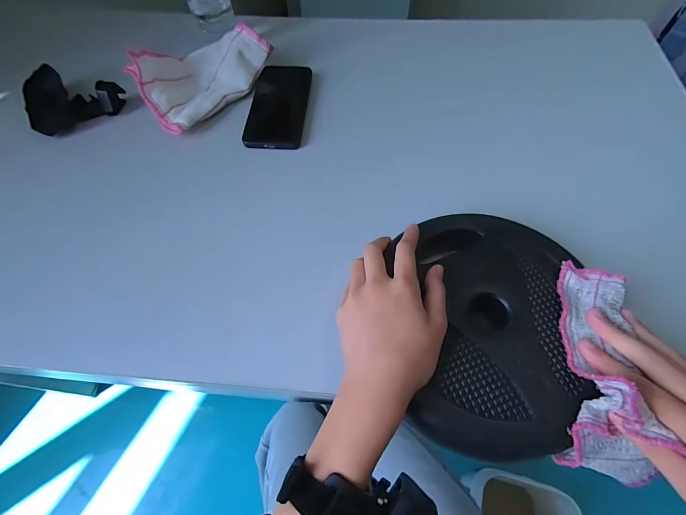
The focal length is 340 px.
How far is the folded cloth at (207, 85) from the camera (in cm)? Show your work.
Opposite edges: (143, 101), (256, 32)
True size ≈ 17.6 cm
Size in the image = √((256 − 143)² + (101 − 32)²) = 132 px
Depth = focal length × true size / size in the image = 340 × 17.6 / 132 = 45.3 cm
